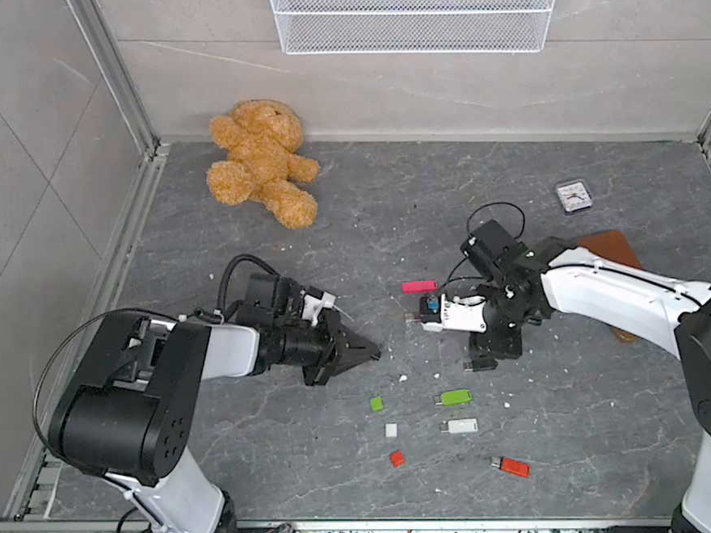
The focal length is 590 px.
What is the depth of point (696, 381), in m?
0.504
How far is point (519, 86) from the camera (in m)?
1.166
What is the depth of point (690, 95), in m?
1.190
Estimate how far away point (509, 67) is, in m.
1.128
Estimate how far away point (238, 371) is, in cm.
66.5
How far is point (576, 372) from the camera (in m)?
0.918
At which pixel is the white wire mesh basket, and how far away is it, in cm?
(313, 9), 95.4 cm
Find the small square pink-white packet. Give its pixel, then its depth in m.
(574, 195), 1.112 m
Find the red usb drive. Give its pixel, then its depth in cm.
(515, 467), 82.1 cm
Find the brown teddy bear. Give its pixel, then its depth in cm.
(262, 138), 111.3 cm
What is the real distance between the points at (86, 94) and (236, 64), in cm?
26.9
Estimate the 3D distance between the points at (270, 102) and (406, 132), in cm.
29.2
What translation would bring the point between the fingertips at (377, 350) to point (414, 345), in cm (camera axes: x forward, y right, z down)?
4.2, 5.7, 0.3
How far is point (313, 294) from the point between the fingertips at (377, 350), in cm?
13.3
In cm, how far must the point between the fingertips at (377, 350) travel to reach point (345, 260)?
20.2
